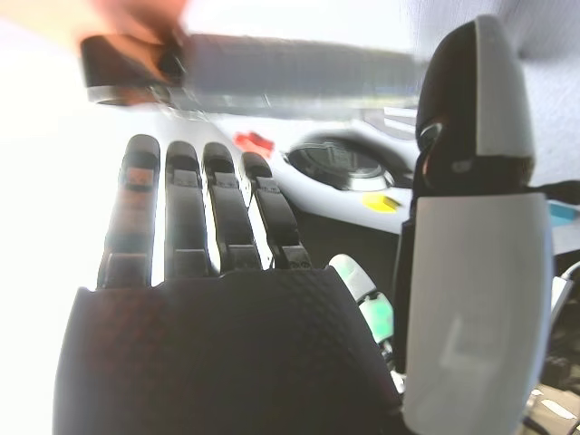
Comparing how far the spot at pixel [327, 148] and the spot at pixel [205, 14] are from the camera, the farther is the spot at pixel [327, 148].
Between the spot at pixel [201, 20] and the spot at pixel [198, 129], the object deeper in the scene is the spot at pixel [198, 129].
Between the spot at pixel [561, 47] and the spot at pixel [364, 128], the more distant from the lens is the spot at pixel [364, 128].
